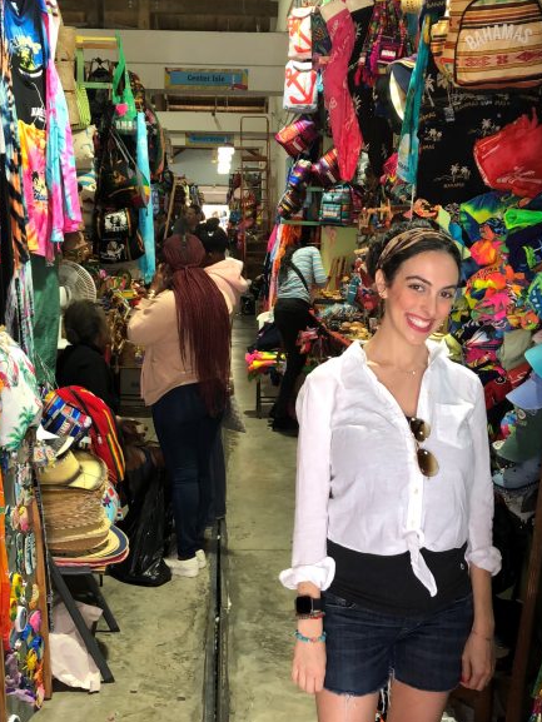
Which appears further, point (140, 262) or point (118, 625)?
point (140, 262)

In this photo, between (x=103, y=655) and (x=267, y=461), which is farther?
(x=267, y=461)

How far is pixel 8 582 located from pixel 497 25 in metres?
2.19

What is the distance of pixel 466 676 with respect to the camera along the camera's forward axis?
83.8 inches

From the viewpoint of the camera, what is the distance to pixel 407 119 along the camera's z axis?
3430 millimetres

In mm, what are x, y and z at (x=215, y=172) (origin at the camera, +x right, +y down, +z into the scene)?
(-1546, -5294, 24787)

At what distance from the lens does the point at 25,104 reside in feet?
11.8

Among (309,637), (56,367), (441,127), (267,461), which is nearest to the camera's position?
(309,637)

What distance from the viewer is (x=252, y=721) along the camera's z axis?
3277mm

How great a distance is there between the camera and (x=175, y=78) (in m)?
11.0

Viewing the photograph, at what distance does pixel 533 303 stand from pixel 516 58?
70 cm

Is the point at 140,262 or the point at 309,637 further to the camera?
the point at 140,262

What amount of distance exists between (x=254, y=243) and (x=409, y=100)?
491 inches

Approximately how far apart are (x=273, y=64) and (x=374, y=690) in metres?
10.1

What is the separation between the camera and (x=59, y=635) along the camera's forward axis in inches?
137

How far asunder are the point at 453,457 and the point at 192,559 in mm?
2813

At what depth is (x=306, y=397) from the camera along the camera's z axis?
1.98m

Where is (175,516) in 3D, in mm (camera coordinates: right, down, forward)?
(-495, 804, 4612)

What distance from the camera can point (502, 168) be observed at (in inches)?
99.2

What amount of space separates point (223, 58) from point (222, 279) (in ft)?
24.1

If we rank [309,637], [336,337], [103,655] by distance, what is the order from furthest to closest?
[336,337] > [103,655] > [309,637]

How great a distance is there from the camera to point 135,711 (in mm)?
3288

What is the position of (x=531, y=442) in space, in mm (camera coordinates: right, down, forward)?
(709, 221, 2451)
